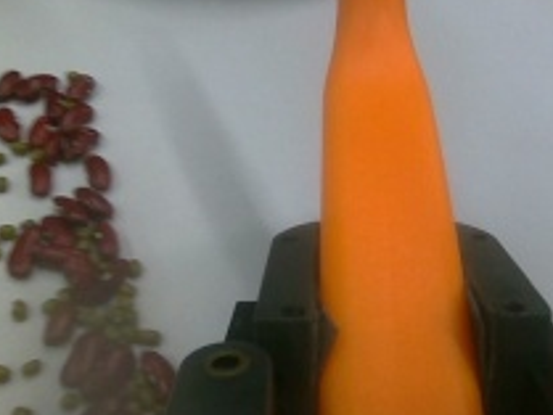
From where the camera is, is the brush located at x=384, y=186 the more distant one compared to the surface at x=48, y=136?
No.

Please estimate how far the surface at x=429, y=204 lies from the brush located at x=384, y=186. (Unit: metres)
Around 0.007 m.

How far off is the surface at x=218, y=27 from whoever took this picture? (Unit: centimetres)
Around 26.2 cm.

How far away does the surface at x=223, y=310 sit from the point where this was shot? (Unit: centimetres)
Around 16.8 cm.

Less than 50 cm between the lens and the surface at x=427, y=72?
Yes.

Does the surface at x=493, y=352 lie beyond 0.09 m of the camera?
No.

